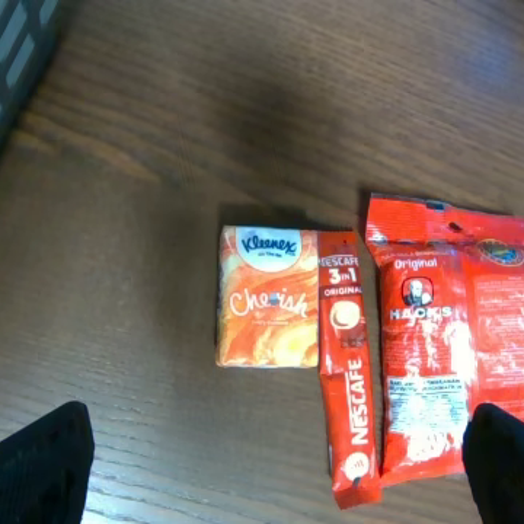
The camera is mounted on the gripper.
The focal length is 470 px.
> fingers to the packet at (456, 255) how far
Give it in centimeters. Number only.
20.9
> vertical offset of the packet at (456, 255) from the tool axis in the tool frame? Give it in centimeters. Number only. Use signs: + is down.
4.4
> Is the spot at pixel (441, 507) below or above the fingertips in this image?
below
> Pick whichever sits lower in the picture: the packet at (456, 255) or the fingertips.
the fingertips
